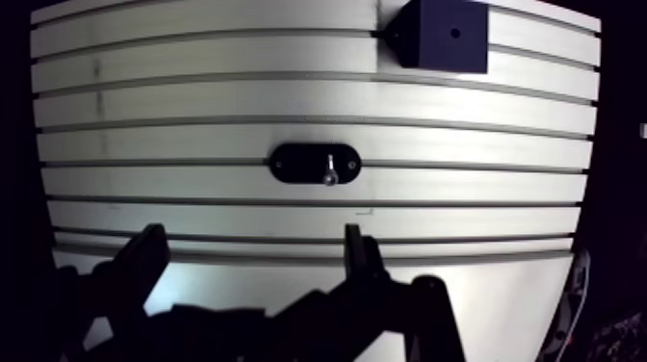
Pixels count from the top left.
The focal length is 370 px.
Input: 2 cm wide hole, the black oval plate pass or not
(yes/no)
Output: no
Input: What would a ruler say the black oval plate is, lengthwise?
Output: approximately 10.5 cm
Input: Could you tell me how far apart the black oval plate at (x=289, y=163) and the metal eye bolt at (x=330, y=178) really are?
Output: approximately 5.9 cm
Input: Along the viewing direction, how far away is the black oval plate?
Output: approximately 41.7 cm
